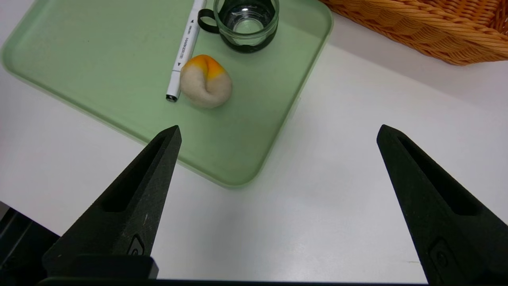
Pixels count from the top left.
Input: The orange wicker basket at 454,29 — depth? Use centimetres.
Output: 24.4 cm
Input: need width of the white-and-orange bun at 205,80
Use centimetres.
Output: 6.0 cm
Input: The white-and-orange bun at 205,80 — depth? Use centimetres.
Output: 29.0 cm
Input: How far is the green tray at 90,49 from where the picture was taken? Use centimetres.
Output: 34.6 cm
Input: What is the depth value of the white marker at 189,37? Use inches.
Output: 13.0 in
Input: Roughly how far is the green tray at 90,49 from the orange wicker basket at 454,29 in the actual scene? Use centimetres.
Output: 42.6 cm
